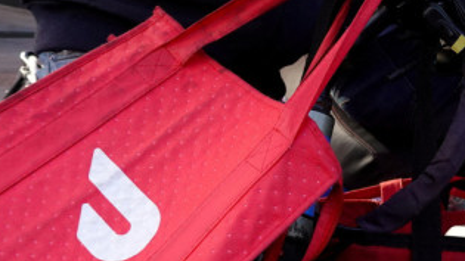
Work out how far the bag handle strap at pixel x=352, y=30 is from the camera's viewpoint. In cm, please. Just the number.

114

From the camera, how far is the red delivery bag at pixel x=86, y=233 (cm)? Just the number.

111

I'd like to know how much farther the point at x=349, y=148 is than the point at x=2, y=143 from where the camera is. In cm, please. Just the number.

55

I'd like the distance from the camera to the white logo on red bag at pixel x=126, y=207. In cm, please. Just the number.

112

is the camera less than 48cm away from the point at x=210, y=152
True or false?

False.

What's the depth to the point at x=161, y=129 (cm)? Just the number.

116

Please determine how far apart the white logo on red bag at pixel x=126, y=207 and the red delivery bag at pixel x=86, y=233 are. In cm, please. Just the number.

5

